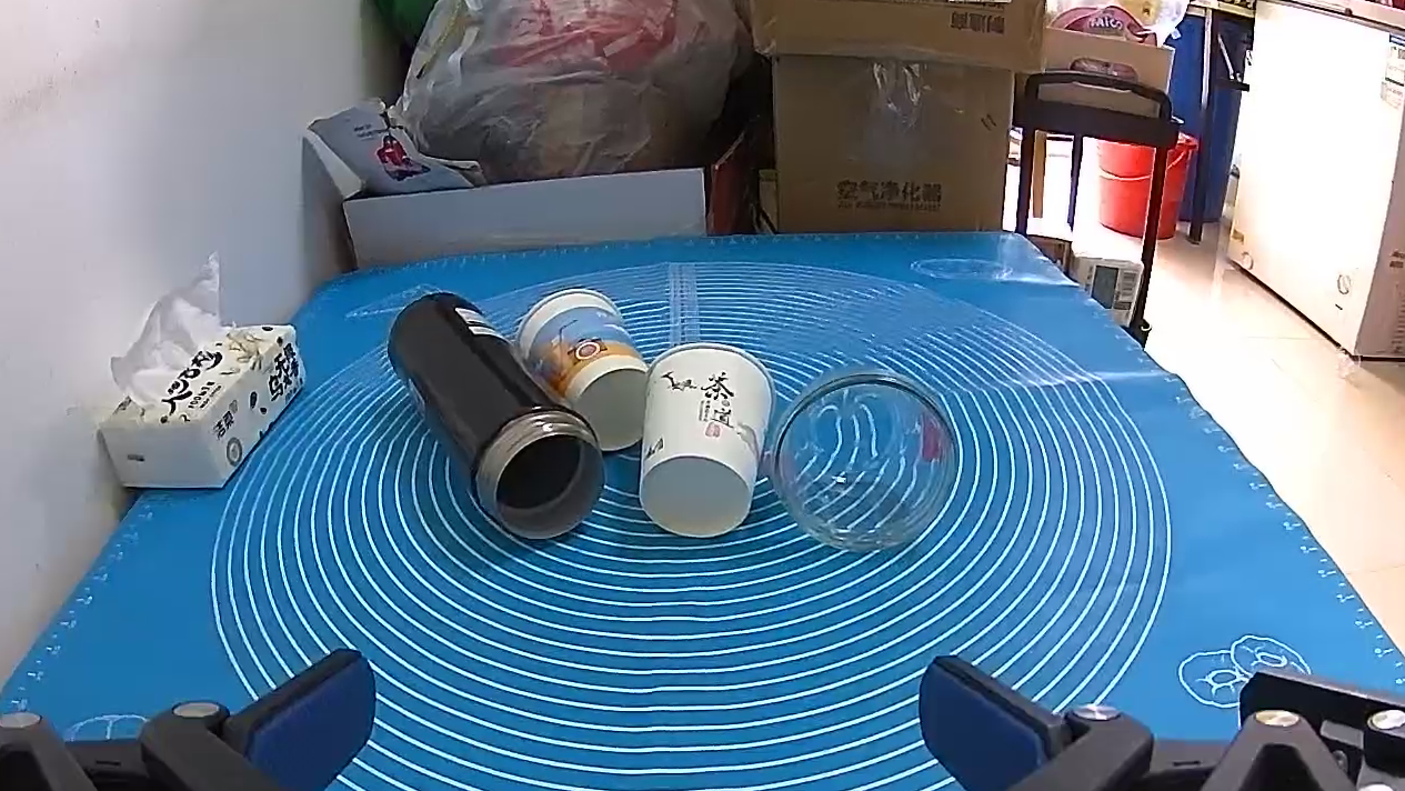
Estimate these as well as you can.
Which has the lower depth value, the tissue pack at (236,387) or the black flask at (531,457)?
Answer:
black flask
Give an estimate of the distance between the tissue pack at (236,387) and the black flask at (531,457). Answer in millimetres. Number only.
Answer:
216
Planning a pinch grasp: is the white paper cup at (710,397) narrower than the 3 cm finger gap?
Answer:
nope
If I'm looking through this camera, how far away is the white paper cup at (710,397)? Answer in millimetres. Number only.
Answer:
387
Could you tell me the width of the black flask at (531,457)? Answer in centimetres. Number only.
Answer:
5.4
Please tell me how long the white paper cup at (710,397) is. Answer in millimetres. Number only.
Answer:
96
